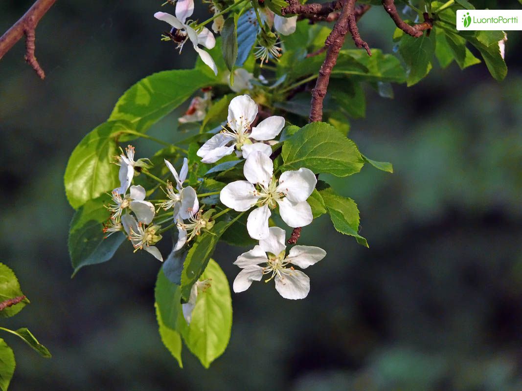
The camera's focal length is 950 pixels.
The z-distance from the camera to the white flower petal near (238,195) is 37.5 centimetres.
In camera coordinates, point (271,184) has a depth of 37.6 centimetres.
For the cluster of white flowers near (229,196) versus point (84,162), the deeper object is point (84,162).
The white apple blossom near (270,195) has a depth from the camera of 37.6 centimetres.
